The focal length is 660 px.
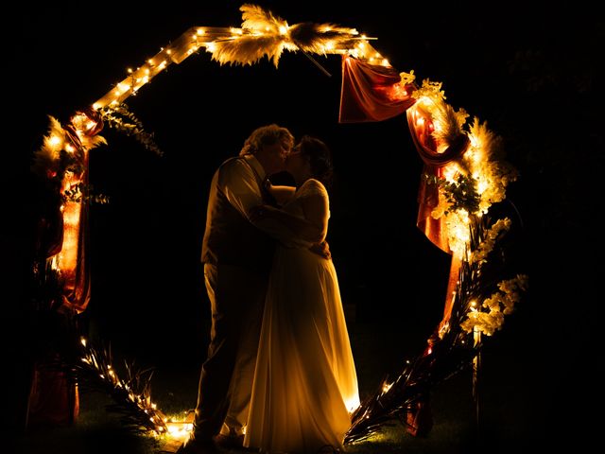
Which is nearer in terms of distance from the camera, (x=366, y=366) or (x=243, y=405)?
(x=243, y=405)

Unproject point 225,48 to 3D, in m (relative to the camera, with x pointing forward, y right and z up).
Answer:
(5.25, -0.61, 1.42)

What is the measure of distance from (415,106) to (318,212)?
122 cm

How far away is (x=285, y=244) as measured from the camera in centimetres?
486

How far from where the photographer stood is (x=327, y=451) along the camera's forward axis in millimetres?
4527

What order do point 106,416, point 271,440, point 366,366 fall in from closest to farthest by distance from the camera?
point 271,440 → point 106,416 → point 366,366

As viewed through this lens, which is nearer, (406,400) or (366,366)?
(406,400)

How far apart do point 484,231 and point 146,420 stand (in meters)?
2.94

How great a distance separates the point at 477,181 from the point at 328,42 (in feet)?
5.19

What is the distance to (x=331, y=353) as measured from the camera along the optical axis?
4.85 m

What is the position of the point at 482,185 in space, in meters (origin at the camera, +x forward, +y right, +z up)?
(4.88, 1.33, 0.30)

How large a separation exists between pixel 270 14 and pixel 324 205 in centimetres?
155

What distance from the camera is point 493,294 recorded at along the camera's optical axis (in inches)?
190

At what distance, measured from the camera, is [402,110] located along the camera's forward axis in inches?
207

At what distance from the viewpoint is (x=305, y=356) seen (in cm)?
471

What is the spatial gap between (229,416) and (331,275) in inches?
53.0

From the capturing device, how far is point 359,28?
893 centimetres

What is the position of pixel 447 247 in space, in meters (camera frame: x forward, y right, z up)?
(5.36, 1.18, -0.17)

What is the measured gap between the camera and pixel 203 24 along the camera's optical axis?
27.8ft

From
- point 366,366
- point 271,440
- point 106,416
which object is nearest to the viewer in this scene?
point 271,440

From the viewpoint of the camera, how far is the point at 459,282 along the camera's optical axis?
503 centimetres

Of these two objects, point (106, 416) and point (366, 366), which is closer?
point (106, 416)

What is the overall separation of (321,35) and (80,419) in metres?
3.72
